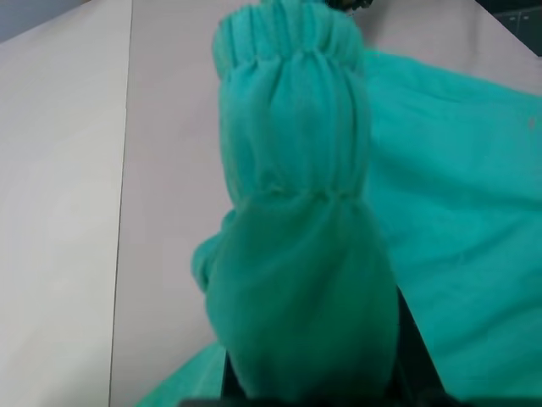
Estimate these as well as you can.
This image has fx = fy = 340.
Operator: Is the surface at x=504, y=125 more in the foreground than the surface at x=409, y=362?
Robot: nope
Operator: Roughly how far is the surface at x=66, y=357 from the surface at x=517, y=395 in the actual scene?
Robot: approx. 30.2 cm
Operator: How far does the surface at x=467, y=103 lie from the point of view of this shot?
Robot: approx. 24.7 cm
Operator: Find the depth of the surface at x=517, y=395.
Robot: approx. 16.8 cm
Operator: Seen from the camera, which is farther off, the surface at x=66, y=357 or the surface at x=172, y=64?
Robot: the surface at x=172, y=64
